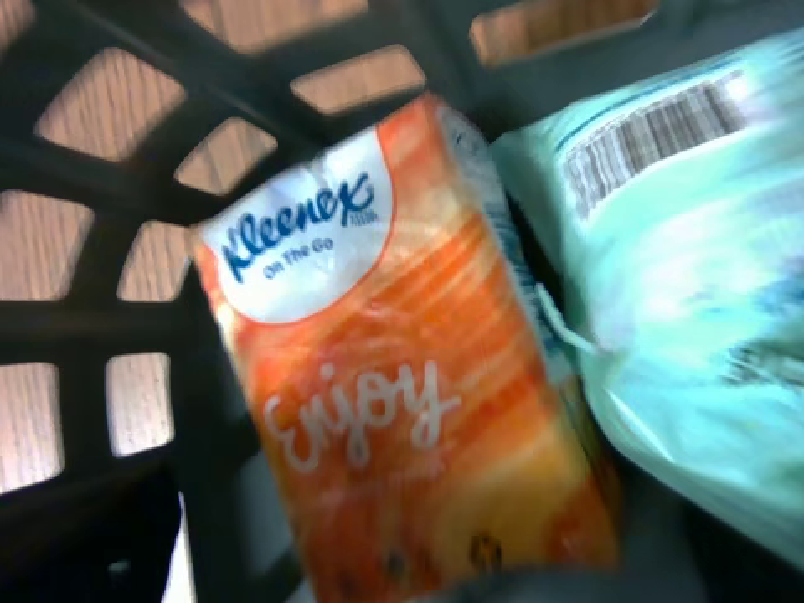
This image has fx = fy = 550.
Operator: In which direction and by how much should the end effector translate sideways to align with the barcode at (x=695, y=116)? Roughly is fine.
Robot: Right: 0.04m
